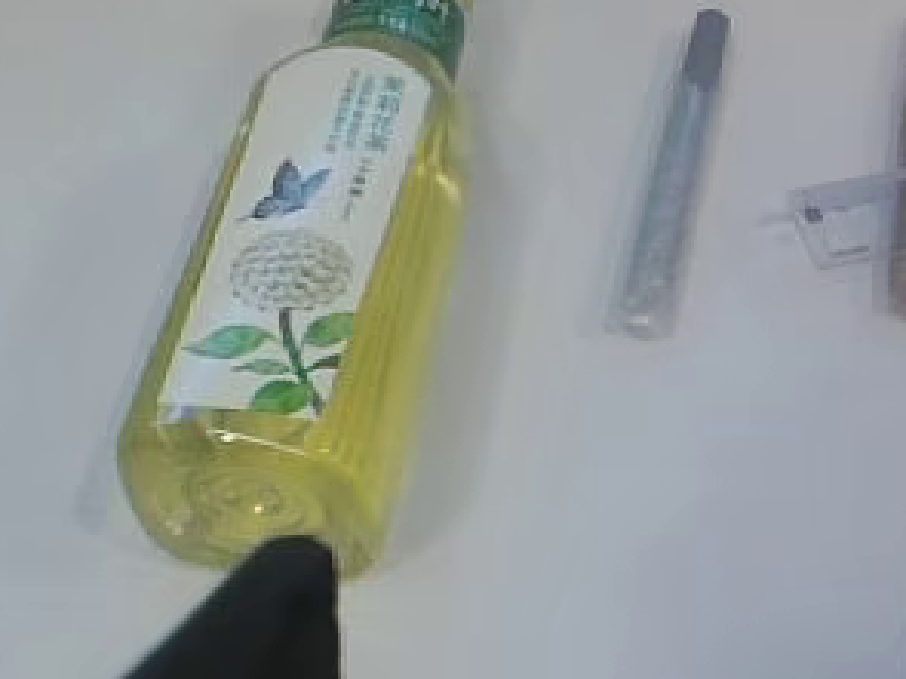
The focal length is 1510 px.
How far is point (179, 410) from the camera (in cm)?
34.3
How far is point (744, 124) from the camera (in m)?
0.490
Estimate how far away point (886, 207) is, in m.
0.462
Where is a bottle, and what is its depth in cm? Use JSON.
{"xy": [268, 425], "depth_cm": 33.9}
